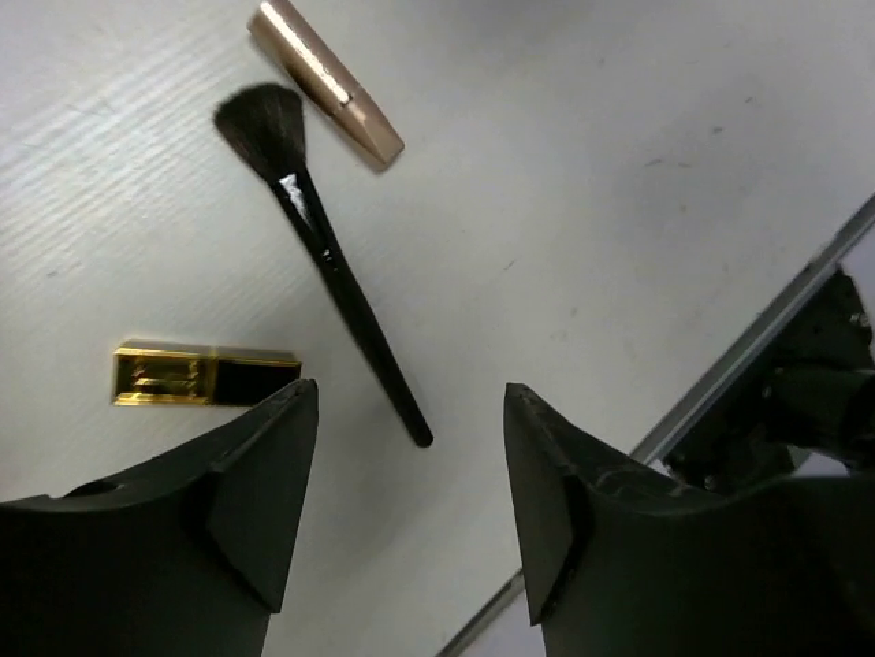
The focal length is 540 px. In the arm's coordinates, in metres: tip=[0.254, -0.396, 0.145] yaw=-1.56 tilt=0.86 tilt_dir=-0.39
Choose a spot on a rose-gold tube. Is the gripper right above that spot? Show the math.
Rose-gold tube: pixel (280, 30)
Going straight down, the gripper lands at: (316, 342)
Gap right in the image: about -0.017 m
Gap up in the image: about 0.134 m
Image right, in the arm's axes = (cos(yaw), sin(yaw)) = (cos(-1.56), sin(-1.56)) = (0.011, -1.000)
Image up, in the arm's axes = (-sin(yaw), cos(yaw)) = (1.000, 0.011)
Move = gap right * image right + gap up * image up = -0.017 * (0.011, -1.000) + 0.134 * (1.000, 0.011) = (0.134, 0.018) m
New position = tip + move = (0.254, -0.396) + (0.134, 0.018) = (0.388, -0.378) m
Distance to move = sqrt(0.134^2 + 0.018^2) = 0.135 m
Lined up (within 0.02 m)? 0.135 >= 0.02, so no
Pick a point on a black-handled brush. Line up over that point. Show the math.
Black-handled brush: pixel (260, 122)
Going straight down, the gripper lands at: (316, 342)
Gap right in the image: about -0.025 m
Gap up in the image: about 0.097 m
Image right, in the arm's axes = (cos(yaw), sin(yaw)) = (cos(-1.56), sin(-1.56)) = (0.011, -1.000)
Image up, in the arm's axes = (-sin(yaw), cos(yaw)) = (1.000, 0.011)
Move = gap right * image right + gap up * image up = -0.025 * (0.011, -1.000) + 0.097 * (1.000, 0.011) = (0.097, 0.026) m
New position = tip + move = (0.254, -0.396) + (0.097, 0.026) = (0.351, -0.370) m
Distance to move = sqrt(0.097^2 + 0.026^2) = 0.100 m
Lined up already (within 0.02 m)? 0.100 >= 0.02, so no
